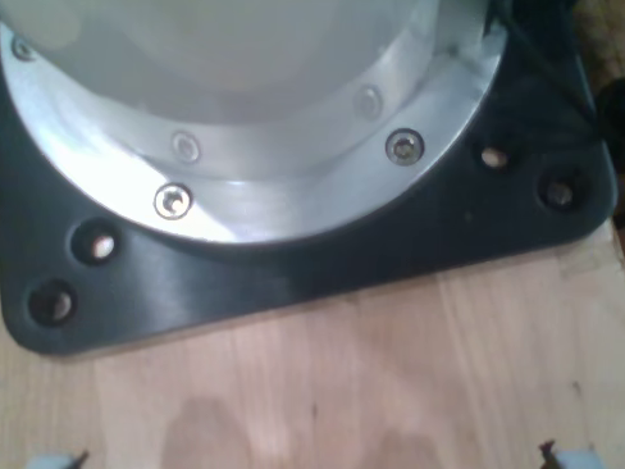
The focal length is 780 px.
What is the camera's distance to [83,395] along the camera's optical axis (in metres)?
0.19

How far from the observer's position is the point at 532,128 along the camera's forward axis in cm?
18.7

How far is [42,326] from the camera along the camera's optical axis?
18.7 centimetres

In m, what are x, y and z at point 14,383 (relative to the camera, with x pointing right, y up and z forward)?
(-0.071, -0.036, 0.189)

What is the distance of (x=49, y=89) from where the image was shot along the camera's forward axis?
0.616 ft

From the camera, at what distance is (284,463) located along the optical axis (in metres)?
0.18

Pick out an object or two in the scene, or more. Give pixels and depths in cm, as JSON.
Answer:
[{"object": "desk", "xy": [340, 383], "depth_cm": 18.2}]

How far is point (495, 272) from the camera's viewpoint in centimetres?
18.5

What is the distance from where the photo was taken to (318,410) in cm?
18.1

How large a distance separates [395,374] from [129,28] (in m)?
0.10

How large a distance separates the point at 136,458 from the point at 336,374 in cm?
5.0

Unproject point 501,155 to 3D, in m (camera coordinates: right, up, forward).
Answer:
(0.045, 0.019, 0.188)

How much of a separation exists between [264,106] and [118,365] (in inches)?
3.03

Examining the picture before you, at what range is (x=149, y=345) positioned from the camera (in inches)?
7.40

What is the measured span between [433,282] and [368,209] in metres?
0.03
